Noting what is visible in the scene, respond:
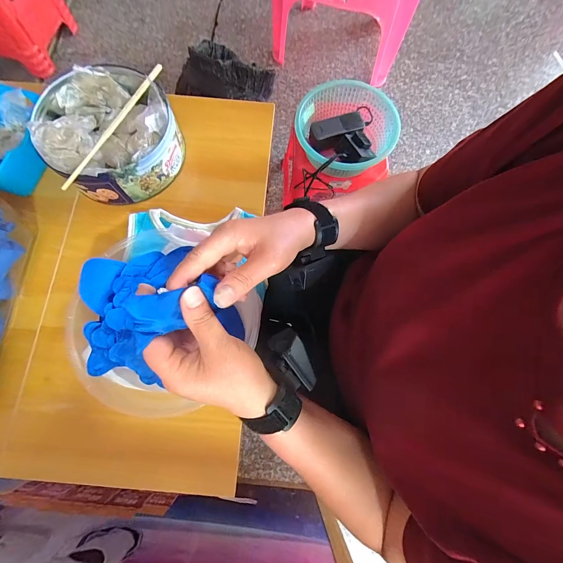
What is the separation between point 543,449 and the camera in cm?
16.0

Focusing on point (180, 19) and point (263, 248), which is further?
point (180, 19)

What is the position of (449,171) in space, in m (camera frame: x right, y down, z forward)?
(0.173, -0.114, 0.294)

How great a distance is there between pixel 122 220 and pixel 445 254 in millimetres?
427

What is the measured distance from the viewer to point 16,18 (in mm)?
884

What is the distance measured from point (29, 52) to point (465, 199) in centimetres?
141.0

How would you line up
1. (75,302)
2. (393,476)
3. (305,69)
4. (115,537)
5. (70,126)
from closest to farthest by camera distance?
(393,476)
(75,302)
(70,126)
(115,537)
(305,69)

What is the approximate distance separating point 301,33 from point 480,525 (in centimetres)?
145.9

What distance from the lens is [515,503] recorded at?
16.7 cm

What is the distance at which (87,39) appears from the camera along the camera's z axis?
1.067 meters

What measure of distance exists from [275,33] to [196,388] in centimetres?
129.4

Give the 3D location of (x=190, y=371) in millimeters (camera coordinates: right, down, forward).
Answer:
(-73, 72, 229)

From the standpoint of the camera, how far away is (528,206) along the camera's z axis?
0.195 meters

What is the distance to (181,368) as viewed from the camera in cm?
22.8

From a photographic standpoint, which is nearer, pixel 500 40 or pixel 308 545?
pixel 308 545

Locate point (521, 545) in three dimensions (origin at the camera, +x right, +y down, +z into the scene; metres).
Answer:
(0.137, 0.151, 0.162)

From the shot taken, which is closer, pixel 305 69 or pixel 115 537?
pixel 115 537

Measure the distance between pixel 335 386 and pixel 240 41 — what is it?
128.4 centimetres

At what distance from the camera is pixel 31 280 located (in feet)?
1.347

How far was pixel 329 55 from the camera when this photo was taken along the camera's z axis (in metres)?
1.092

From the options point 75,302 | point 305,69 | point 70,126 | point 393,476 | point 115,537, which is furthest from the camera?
point 305,69

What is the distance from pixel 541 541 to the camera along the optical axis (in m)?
0.156

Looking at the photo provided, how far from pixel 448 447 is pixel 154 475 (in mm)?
329
